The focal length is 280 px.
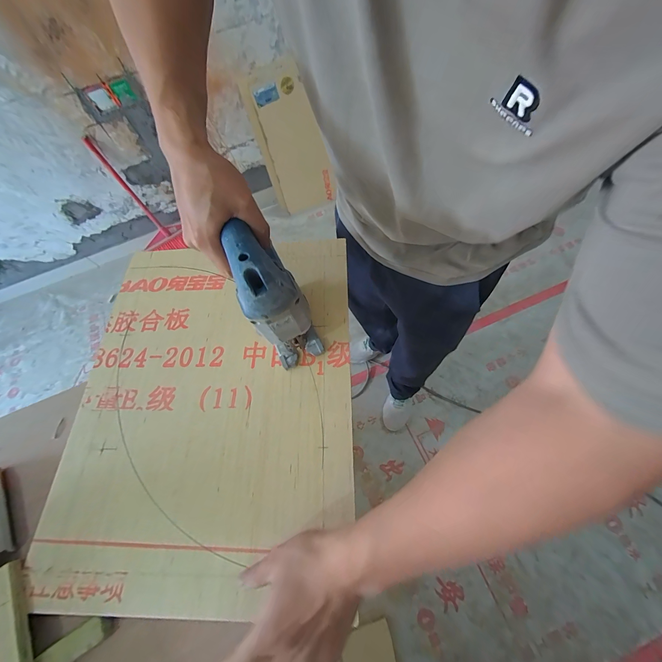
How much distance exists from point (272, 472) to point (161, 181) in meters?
1.508

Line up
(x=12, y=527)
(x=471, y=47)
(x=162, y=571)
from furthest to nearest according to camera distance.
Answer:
(x=12, y=527) > (x=162, y=571) > (x=471, y=47)

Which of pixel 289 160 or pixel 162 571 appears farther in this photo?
pixel 289 160

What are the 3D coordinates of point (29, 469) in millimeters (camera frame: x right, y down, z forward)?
(-456, 209, 421)

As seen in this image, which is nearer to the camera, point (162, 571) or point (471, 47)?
point (471, 47)

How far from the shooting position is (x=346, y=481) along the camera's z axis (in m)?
0.359

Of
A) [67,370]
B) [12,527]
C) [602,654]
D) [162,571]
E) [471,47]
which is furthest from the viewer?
[67,370]

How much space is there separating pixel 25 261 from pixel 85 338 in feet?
1.568

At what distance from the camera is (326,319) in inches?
17.96

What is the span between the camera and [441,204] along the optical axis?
0.941 feet

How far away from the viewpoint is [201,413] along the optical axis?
0.414 metres

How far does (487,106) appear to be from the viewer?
0.183 m

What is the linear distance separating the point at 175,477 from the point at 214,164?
0.390 meters

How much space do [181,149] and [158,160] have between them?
1.308 m

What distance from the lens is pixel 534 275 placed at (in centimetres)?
119.7

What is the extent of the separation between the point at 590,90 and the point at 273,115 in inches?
79.50

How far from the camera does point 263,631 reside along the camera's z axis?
0.236 metres

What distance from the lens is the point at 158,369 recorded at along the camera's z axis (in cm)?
44.7

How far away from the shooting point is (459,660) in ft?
2.790

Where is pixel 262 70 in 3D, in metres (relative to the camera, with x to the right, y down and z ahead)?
(-0.278, -1.064, 1.138)

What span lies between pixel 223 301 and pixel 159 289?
12.9 cm

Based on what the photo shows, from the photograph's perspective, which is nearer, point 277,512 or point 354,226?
point 277,512

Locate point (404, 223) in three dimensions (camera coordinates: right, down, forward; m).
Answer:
(0.090, -0.131, 0.342)
